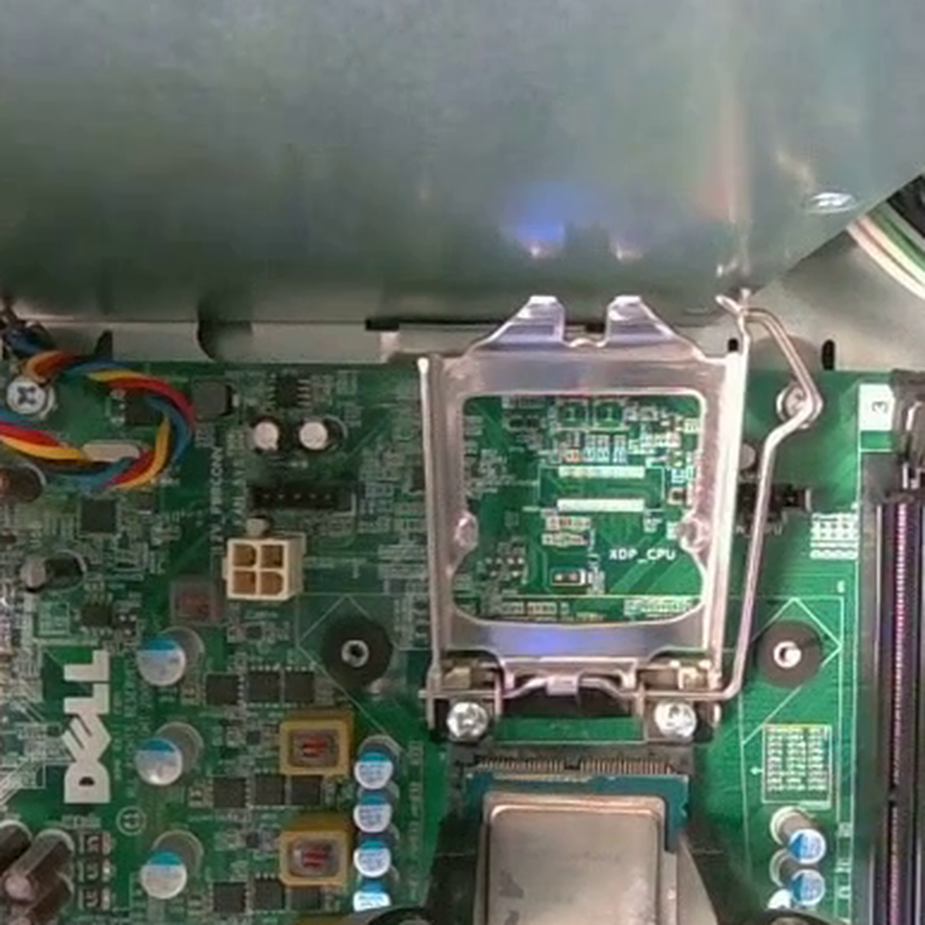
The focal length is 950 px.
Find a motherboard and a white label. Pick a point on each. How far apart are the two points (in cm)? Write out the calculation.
Motherboard: at (192, 720), depth ≈ 16.3 cm
White label: at (87, 785), depth ≈ 16.2 cm
Difference across the image ≈ 2.1 cm
Depth difference = 16.3 − 16.2 = 0.1 cm
Distance = √(difference across the image² + depth difference²) = √(2.1² + 0.1²) = 2.1 cm
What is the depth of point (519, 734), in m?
0.164
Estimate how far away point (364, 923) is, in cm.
12.2
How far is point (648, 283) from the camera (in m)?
0.133
